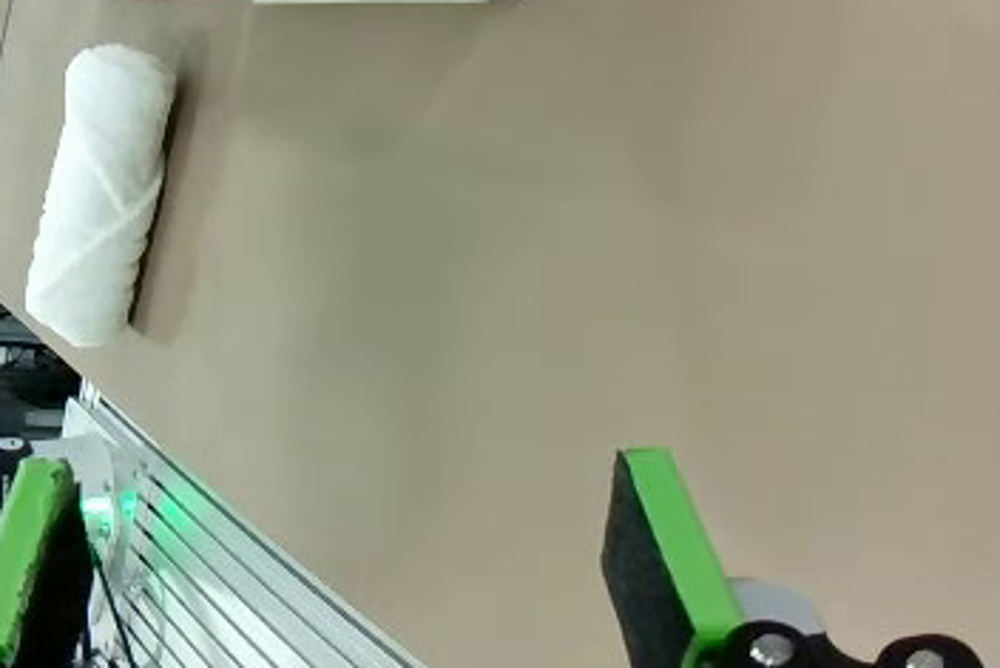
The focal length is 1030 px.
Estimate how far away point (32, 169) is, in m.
1.026
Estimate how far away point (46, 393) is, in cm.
255.4
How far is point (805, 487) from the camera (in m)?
0.315
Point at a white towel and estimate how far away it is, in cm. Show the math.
Location: (120, 92)
Edge pixels: (73, 342), (129, 49)
Size in the image = √((129 − 73)² + (342 − 49)²) = 298 px
Physical size ≈ 21.8 cm
Distance = focal length × physical size ÷ size in the image = 1030 × 21.8 ÷ 298 = 75.3 cm
